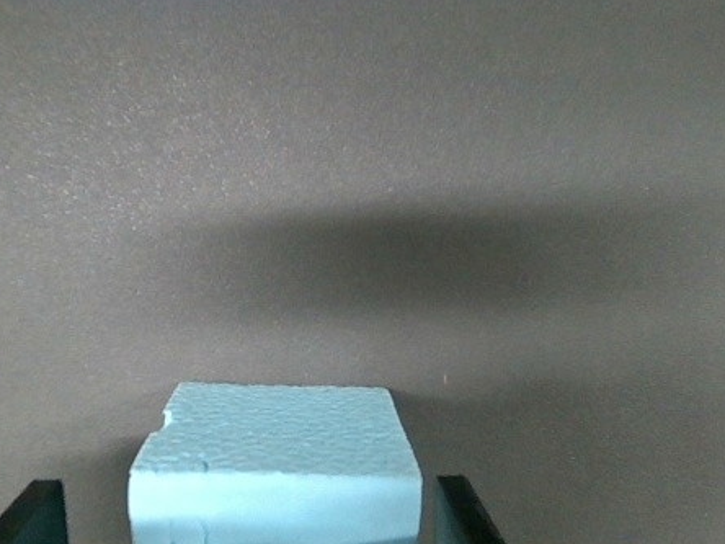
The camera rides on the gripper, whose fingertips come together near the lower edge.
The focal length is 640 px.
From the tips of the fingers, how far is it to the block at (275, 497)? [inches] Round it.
2
